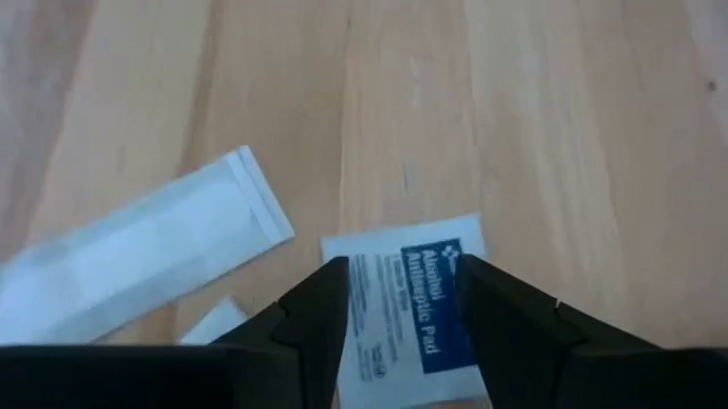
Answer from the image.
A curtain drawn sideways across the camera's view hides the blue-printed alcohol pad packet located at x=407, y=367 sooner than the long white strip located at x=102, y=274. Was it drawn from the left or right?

Right

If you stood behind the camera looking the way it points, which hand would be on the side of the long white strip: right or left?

Left

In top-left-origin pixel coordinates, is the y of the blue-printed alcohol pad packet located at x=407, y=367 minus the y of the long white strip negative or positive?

Positive

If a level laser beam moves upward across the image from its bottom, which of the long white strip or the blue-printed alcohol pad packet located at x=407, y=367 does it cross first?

The blue-printed alcohol pad packet

